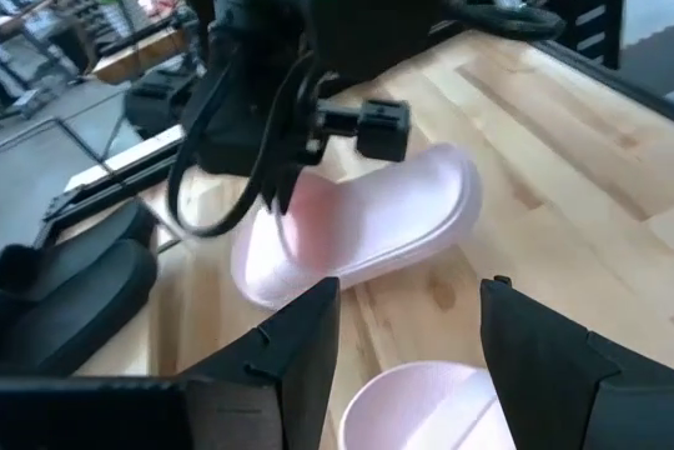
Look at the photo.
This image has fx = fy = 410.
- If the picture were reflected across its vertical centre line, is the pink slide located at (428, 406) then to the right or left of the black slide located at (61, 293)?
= left
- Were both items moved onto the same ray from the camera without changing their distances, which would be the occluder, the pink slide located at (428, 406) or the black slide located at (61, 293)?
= the pink slide
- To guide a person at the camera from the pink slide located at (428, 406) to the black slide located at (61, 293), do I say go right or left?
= left
